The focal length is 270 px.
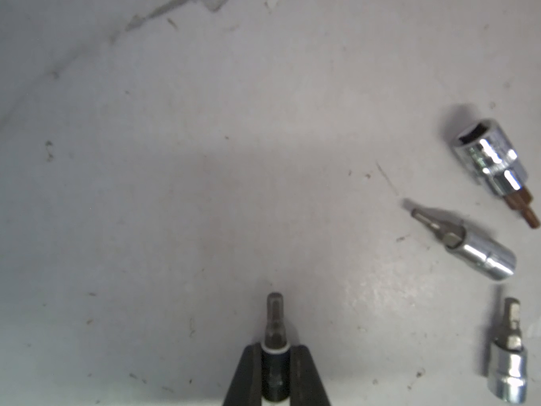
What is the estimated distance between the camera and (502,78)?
0.08 meters

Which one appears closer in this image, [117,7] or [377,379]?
[117,7]

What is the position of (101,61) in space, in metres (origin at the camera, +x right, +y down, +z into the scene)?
(-0.049, -0.038, 0.080)

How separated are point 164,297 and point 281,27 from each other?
8.9cm

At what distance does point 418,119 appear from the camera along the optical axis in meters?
0.08

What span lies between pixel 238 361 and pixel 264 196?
58mm

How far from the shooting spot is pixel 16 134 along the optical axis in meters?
0.08

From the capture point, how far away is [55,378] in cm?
10.0

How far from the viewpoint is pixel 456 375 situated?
0.10 metres

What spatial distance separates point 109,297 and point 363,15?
4.58 inches

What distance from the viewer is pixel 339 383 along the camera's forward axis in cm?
9.9

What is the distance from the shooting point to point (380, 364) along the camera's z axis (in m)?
0.10

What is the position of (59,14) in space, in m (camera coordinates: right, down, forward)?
(-0.059, -0.049, 0.078)

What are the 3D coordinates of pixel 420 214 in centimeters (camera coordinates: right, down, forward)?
(4.7, 0.3, 8.2)

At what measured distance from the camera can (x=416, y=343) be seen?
0.314 feet

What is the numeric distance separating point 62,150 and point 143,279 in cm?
4.5

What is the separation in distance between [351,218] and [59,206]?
94mm

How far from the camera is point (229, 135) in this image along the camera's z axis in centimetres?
8.3

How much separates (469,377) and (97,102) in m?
0.16
